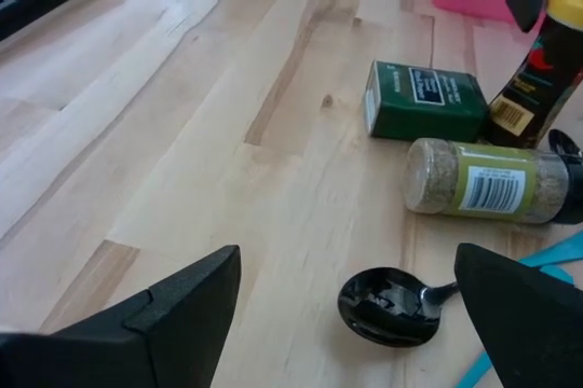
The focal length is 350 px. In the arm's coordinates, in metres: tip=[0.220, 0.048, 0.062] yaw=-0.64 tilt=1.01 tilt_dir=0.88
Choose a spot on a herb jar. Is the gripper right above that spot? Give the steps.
Herb jar: at (528, 186)
Spot straight below the gripper: (323, 333)
Offset right in the image ≈ 0.112 m
Offset up in the image ≈ 0.072 m
Image right, in the arm's axes = (cos(yaw), sin(yaw)) = (cos(-0.64), sin(-0.64)) = (0.802, -0.597)
Image up, in the arm's axes = (-sin(yaw), cos(yaw)) = (0.597, 0.802)
Move = offset right · image right + offset up · image up = 0.112 · (0.802, -0.597) + 0.072 · (0.597, 0.802) = (0.133, -0.009) m
Target = tip + move = (0.220, 0.048) + (0.133, -0.009) = (0.353, 0.039) m
Length of the move = √(0.133² + (-0.009)²) = 0.133 m
Lined up (within 0.02 m)? 0.133 ≥ 0.02, so no
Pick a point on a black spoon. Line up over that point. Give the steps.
Black spoon: at (390, 306)
Spot straight below the gripper: (323, 333)
Offset right in the image ≈ 0.027 m
Offset up in the image ≈ 0.005 m
Image right, in the arm's axes = (cos(yaw), sin(yaw)) = (cos(-0.64), sin(-0.64)) = (0.802, -0.597)
Image up, in the arm's axes = (-sin(yaw), cos(yaw)) = (0.597, 0.802)
Move = offset right · image right + offset up · image up = 0.027 · (0.802, -0.597) + 0.005 · (0.597, 0.802) = (0.025, -0.012) m
Target = tip + move = (0.220, 0.048) + (0.025, -0.012) = (0.245, 0.036) m
Length of the move = √(0.025² + (-0.012)²) = 0.028 m
Lined up before the move (within 0.02 m)? 0.028 ≥ 0.02, so no
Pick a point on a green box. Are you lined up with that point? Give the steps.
Green box: at (423, 102)
Spot straight below the gripper: (323, 333)
Offset right in the image ≈ 0.068 m
Offset up in the image ≈ 0.149 m
Image right, in the arm's axes = (cos(yaw), sin(yaw)) = (cos(-0.64), sin(-0.64)) = (0.802, -0.597)
Image up, in the arm's axes = (-sin(yaw), cos(yaw)) = (0.597, 0.802)
Move = offset right · image right + offset up · image up = 0.068 · (0.802, -0.597) + 0.149 · (0.597, 0.802) = (0.143, 0.079) m
Target = tip + move = (0.220, 0.048) + (0.143, 0.079) = (0.363, 0.127) m
Length of the move = √(0.143² + 0.079²) = 0.163 m
Lined up (within 0.02 m)? 0.163 ≥ 0.02, so no
